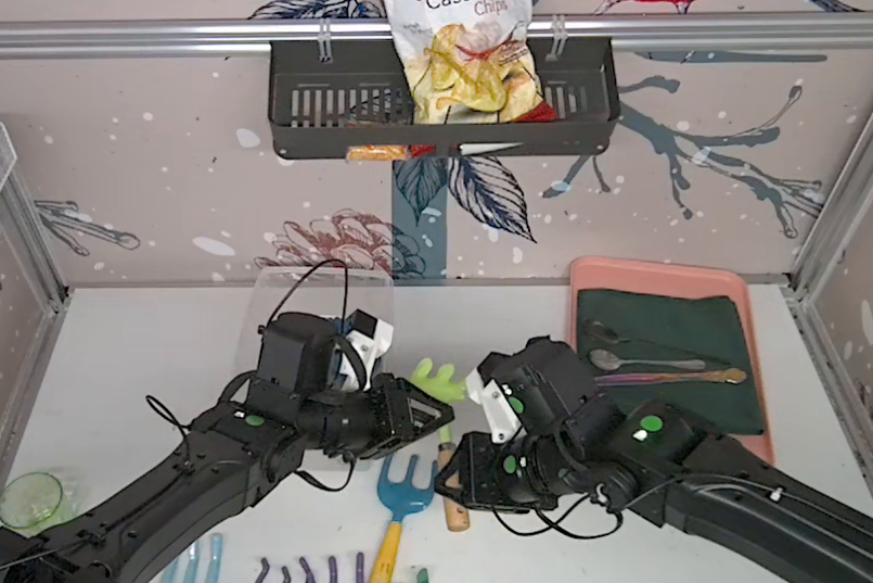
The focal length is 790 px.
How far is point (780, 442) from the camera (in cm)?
103.9
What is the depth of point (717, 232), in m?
1.23
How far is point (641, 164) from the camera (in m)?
1.14
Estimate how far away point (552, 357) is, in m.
0.61
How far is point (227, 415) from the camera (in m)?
0.66
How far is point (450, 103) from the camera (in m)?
0.89
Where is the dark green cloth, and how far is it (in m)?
(684, 358), 1.132 m
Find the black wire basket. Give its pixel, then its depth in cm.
(325, 94), 96.4 cm
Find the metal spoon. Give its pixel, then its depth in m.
(602, 357), 1.110 m
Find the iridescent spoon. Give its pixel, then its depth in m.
(735, 374), 1.105 m
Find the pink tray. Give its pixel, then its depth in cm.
(693, 281), 121.3 cm
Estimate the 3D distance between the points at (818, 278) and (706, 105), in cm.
36.3
